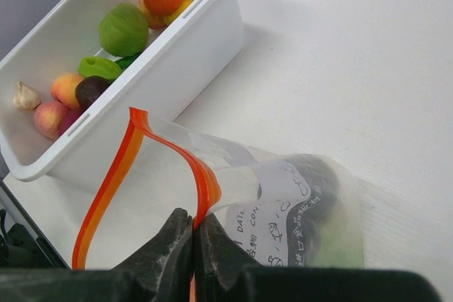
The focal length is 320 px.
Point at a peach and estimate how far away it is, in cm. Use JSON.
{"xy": [64, 84], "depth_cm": 58.4}
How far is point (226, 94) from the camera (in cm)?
51.2
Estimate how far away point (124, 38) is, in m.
0.57
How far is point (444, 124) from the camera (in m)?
0.36
